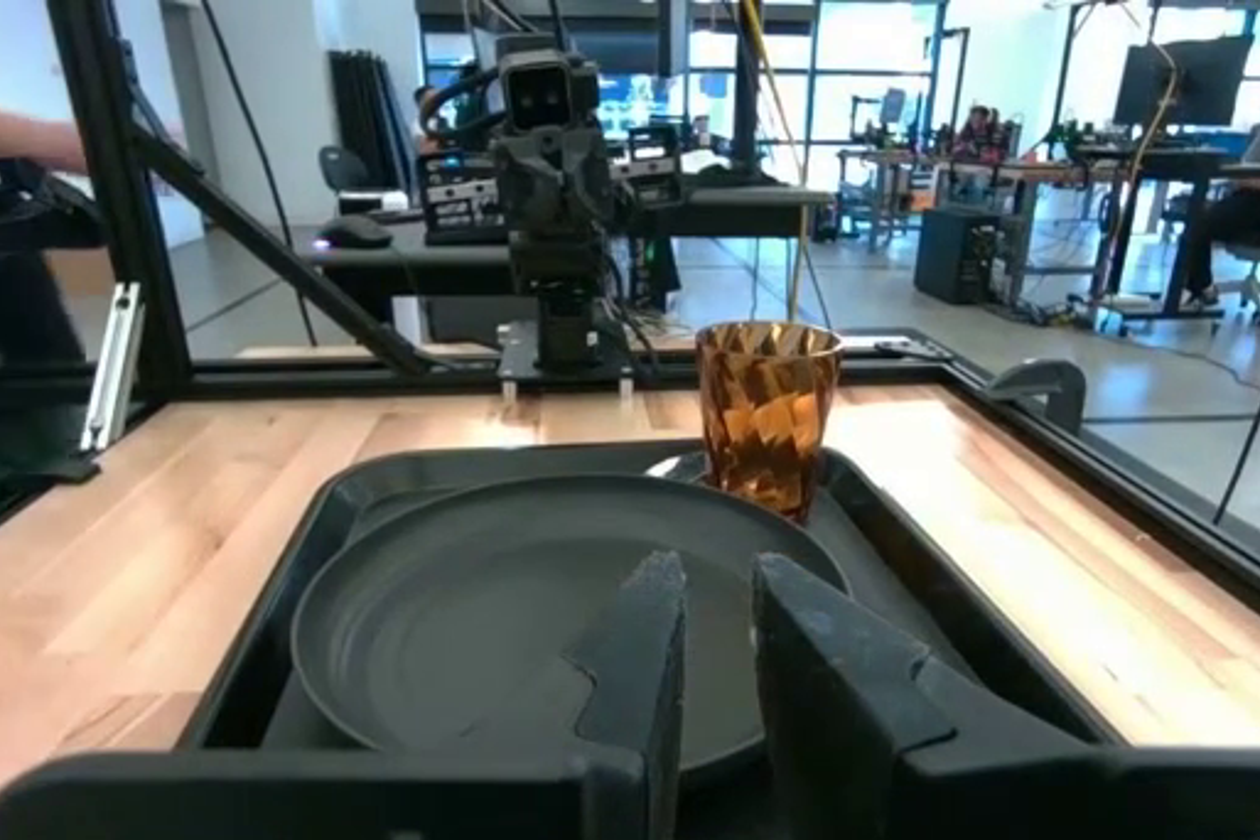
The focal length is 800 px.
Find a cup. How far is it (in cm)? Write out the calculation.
Position in the image: (767, 359)
Edges: (700, 401), (823, 427)
Apparent span = sqrt((823 - 700)^2 + (427 - 401)^2) = 126 px
Physical span ≈ 7.9 cm
Depth = focal length * physical span / apparent span = 800 * 7.9 / 126 = 50.2 cm
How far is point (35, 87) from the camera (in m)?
4.267
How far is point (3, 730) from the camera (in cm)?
33.7
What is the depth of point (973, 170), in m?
5.000
